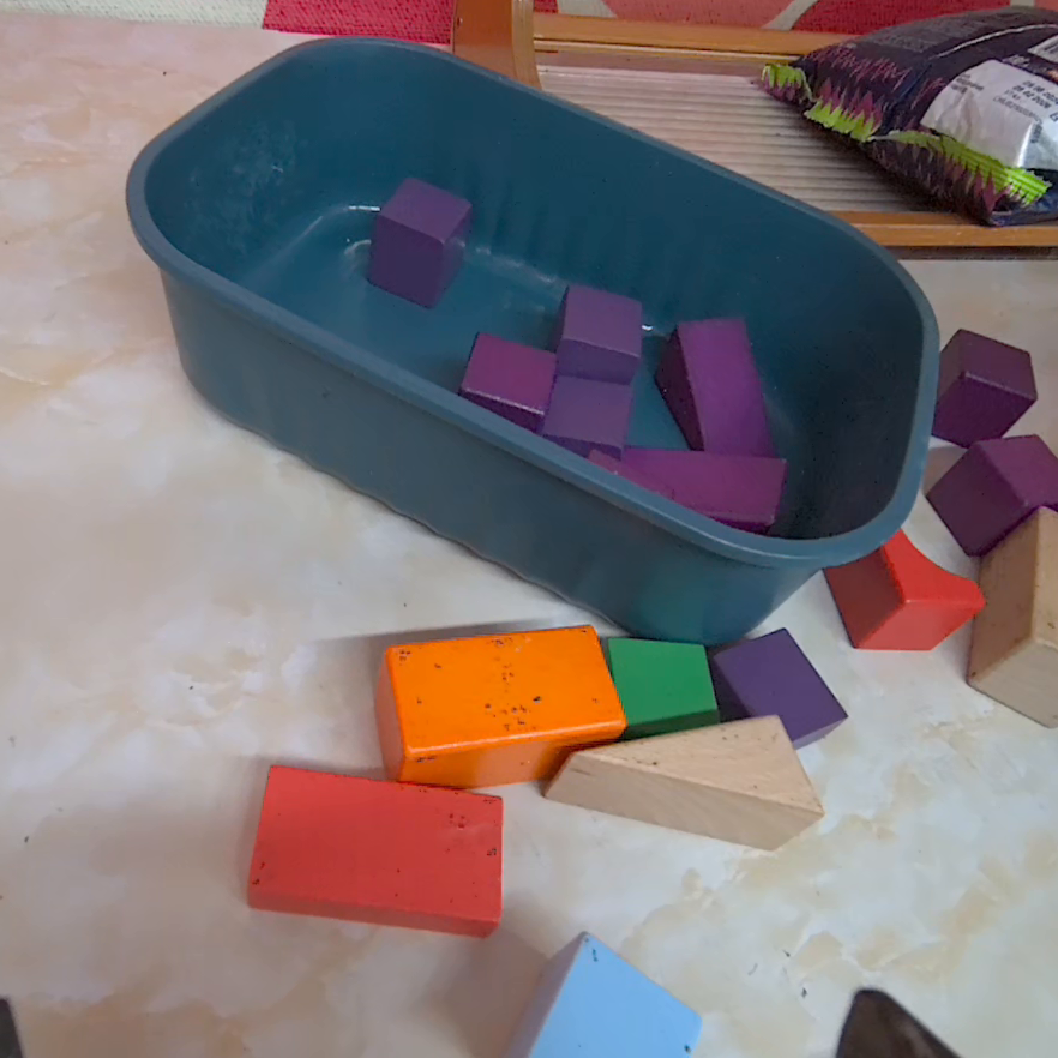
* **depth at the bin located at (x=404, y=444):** 0.231 meters
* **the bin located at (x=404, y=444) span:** 0.241 meters
